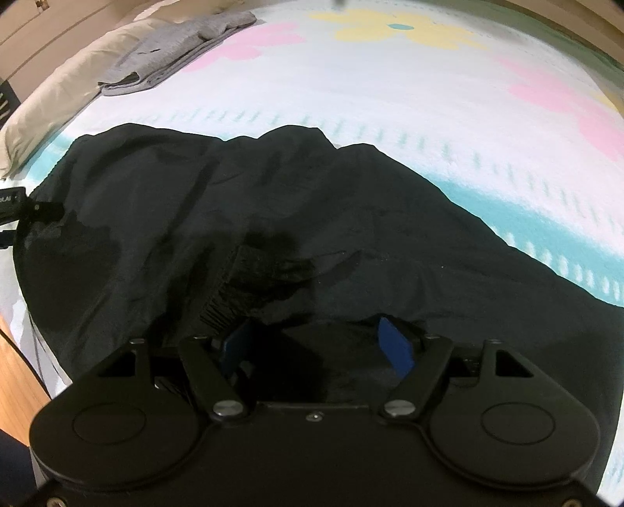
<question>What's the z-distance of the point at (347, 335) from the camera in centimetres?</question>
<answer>13.3</answer>
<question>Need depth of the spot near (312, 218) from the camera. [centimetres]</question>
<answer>16.4</answer>
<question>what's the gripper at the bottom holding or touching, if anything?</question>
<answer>no clear grip, its open fingers are at the black fabric</answer>
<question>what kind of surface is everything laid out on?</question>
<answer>it's a bed with a white, flowery cover that has teal stripes.</answer>
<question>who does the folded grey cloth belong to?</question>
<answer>can't tell from the photo</answer>
